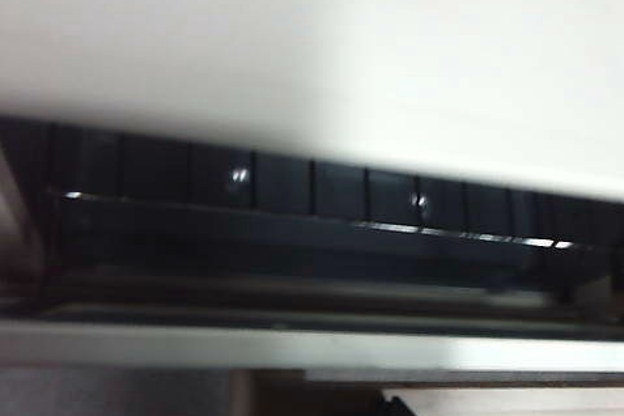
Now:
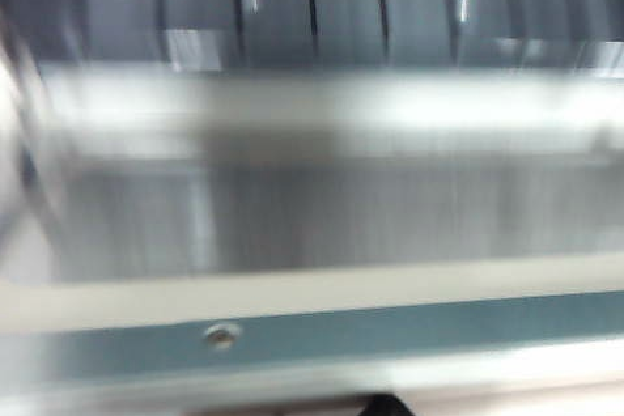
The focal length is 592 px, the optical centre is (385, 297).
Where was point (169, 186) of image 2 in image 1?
hidden
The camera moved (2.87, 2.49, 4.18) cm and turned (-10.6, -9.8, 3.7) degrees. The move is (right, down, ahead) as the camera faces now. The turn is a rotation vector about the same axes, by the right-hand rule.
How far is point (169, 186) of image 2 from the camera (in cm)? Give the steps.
Match in image 1: hidden, so can't triangulate
Estimated depth ≈ 25.9 cm
